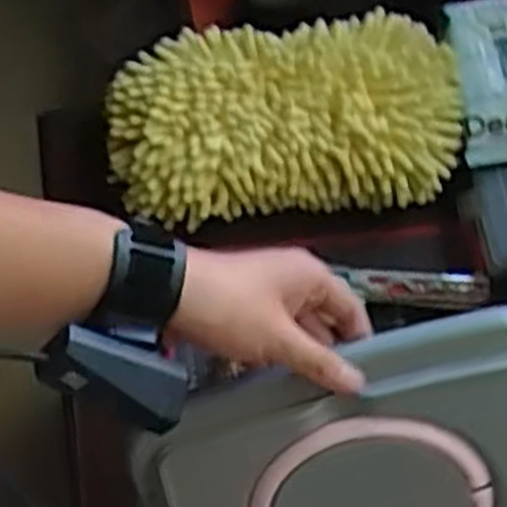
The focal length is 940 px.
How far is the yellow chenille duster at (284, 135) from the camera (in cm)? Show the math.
Edges: (106, 139), (463, 101)
Physical span: about 27.2 cm
Span in pixels = sqrt((463 - 106)^2 + (139 - 101)^2) = 359 px
Depth = focal length * physical span / span in pixels = 940 * 27.2 / 359 = 71.2 cm
